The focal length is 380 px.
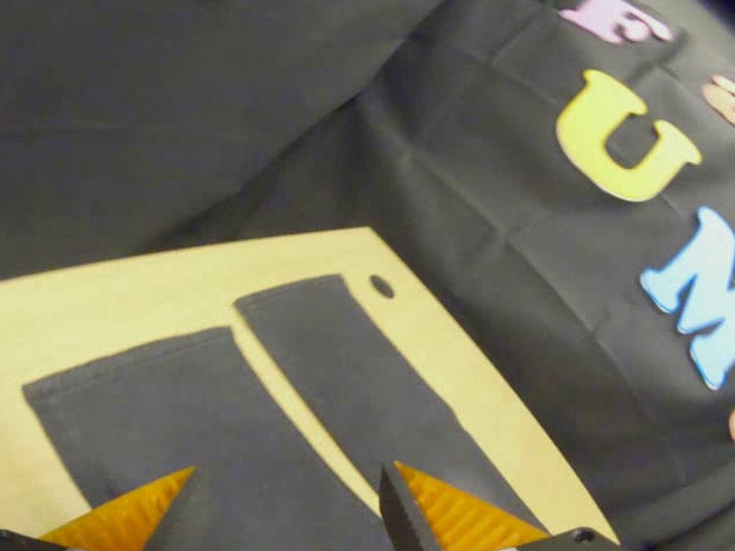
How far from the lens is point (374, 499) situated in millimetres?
368

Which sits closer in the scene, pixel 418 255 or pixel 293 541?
pixel 293 541

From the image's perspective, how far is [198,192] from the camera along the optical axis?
111.6 centimetres

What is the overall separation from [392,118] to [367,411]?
3.499ft

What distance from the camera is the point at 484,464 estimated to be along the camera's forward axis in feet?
1.762

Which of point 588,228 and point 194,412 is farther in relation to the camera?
point 588,228

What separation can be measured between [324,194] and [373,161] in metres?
0.232

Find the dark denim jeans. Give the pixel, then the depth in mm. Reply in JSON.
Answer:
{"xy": [249, 465], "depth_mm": 313}

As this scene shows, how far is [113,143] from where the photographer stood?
707 mm

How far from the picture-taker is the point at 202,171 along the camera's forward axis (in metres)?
1.051

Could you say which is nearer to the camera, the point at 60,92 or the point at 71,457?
the point at 71,457

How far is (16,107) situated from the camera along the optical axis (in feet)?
1.333

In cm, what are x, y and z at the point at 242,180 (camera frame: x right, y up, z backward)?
(-42.7, 39.1, -123.0)

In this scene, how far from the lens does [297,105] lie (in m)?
1.087

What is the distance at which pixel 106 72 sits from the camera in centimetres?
53.5

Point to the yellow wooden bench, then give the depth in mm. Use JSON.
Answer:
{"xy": [73, 301], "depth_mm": 321}

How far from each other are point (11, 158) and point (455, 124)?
117.5 centimetres

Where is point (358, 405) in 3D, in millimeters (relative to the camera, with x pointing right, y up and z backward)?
(-8, -197, -473)

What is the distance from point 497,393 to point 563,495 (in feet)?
1.111
